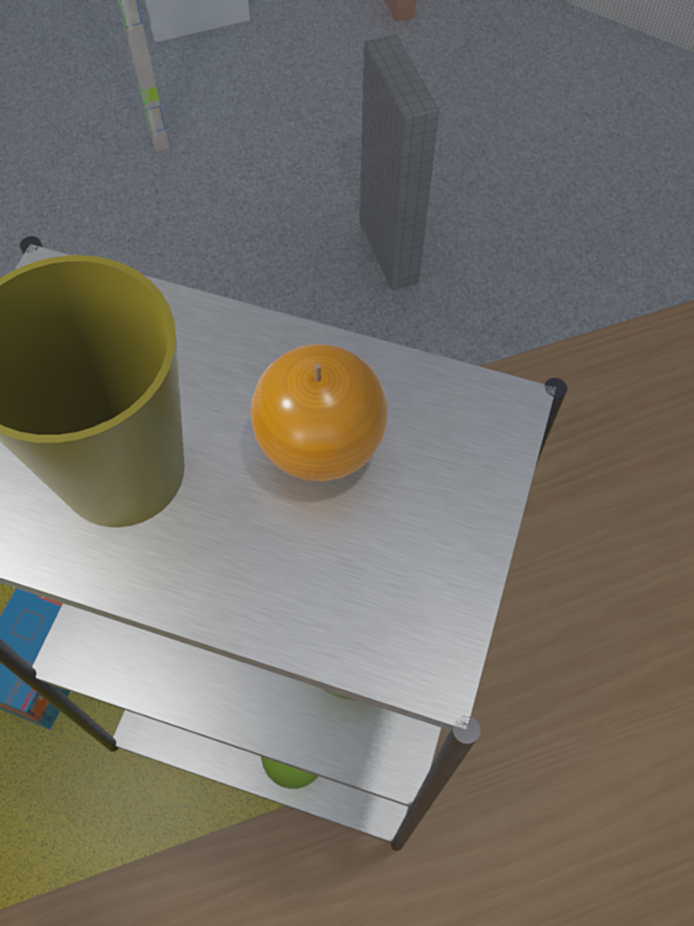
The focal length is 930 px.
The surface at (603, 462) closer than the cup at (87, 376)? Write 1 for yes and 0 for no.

0

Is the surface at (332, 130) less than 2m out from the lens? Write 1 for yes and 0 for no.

0

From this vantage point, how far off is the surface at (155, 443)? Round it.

0.37m

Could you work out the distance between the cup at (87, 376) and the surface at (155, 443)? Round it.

0.07m

